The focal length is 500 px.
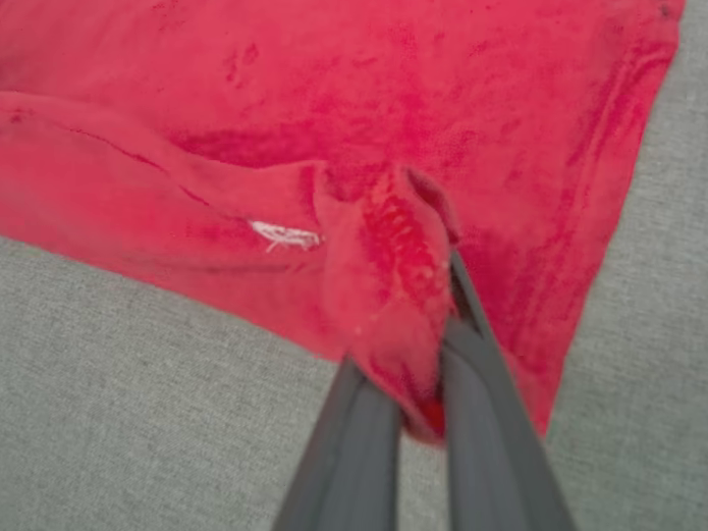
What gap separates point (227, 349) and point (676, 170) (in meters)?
0.173

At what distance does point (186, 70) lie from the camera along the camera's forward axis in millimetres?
235

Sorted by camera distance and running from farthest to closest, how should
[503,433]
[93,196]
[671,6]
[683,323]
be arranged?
[93,196] > [671,6] > [683,323] > [503,433]

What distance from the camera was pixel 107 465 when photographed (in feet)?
0.659

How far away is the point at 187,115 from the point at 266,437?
140 millimetres

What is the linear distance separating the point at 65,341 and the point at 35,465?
1.89 inches

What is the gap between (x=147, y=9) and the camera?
0.852ft

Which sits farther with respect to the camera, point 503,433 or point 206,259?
point 206,259

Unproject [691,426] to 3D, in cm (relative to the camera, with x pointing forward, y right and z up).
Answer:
(14.1, 10.1, -4.9)

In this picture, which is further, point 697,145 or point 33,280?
point 33,280

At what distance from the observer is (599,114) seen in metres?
0.170

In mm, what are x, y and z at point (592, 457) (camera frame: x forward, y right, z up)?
(148, 72, -58)

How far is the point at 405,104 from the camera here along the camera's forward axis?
0.194 metres

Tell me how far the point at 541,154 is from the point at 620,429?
0.095 metres

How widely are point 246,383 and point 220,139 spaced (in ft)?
0.333

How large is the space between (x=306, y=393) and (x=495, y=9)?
0.554 feet

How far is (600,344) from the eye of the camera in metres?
0.154

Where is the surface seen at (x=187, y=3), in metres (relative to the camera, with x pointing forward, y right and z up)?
(0.252, -0.084, 0.132)

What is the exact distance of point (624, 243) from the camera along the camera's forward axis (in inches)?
6.25

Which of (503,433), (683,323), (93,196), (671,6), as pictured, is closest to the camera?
(503,433)

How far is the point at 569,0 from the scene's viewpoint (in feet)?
0.610

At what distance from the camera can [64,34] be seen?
0.274 meters
